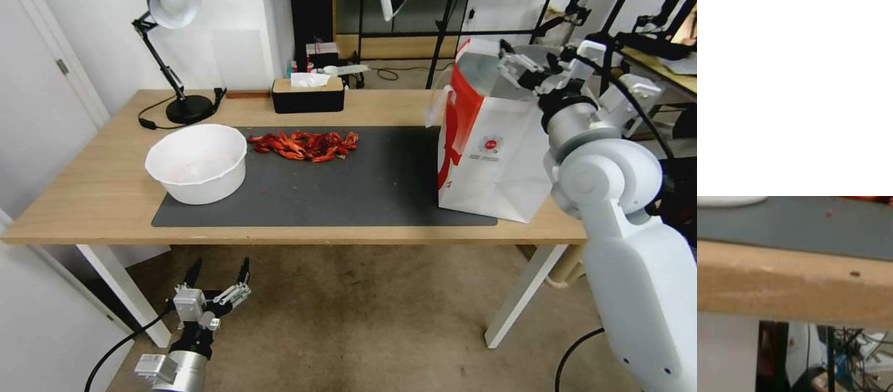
pixel x=747, y=286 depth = 169 mm.
the wooden table at x=737, y=280 camera distance = 168 mm.
pixel x=874, y=213/pixel x=812, y=351 farther from lens = Pixel x=812, y=351.
distance camera to pixel x=730, y=267 = 167 mm.
pixel x=721, y=336 camera depth = 939 mm.
